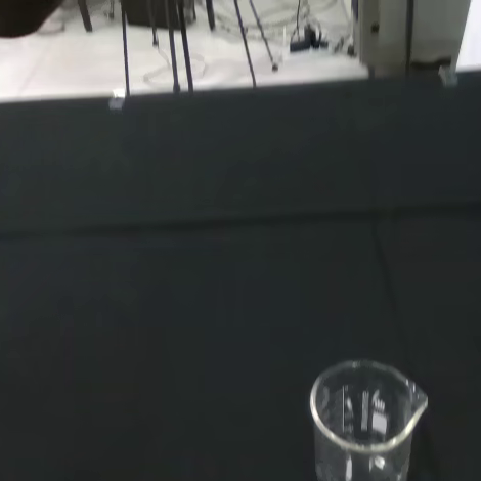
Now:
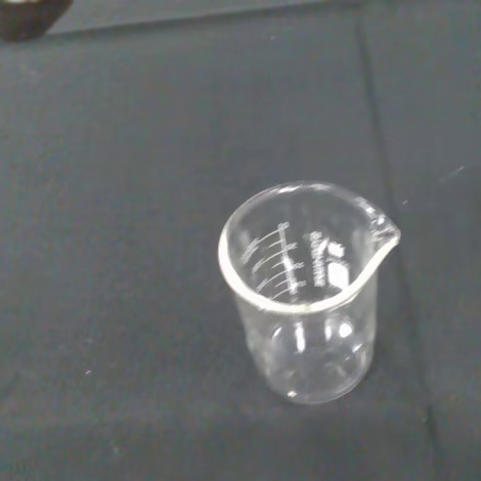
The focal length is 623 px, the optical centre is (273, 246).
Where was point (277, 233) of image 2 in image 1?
[342, 390]
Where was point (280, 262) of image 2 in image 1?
[341, 409]
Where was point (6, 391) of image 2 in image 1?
out of view
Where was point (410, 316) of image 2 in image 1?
[431, 451]
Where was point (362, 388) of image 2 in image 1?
out of view
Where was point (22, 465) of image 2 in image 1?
out of view
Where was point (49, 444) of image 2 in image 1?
out of view
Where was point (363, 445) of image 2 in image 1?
out of view
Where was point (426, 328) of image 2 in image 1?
[443, 460]
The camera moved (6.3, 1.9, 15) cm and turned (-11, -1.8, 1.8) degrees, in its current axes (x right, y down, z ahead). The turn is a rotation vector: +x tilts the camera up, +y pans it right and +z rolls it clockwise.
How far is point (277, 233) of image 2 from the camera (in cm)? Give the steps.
Same point in image 1: (342, 390)
Lens distortion: small
With the camera's turn undone = (342, 390) rotated by (11, 1.8, -1.8) degrees = (363, 266)
Parallax in x = 363 - 277 = 86 px
Pixels from centre = 363 - 273 = 90 px
Depth = (focal length × move right - pixels from centre × move ahead) / parallax = (623 × 6.3 - 90 × 15) / 86 = (3924.9 - 1350) / 86 = 2574.9 / 86 = 29.9 cm
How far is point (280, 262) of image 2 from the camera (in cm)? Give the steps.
Same point in image 1: (341, 409)
Lens distortion: small
With the camera's turn undone = (341, 409) rotated by (11, 1.8, -1.8) degrees = (362, 284)
Parallax in x = 362 - 280 = 82 px
Pixels from centre = 362 - 273 = 89 px
Depth = (focal length × move right - pixels from centre × move ahead) / parallax = (623 × 6.3 - 89 × 15) / 82 = (3924.9 - 1335) / 82 = 2589.9 / 82 = 31.6 cm
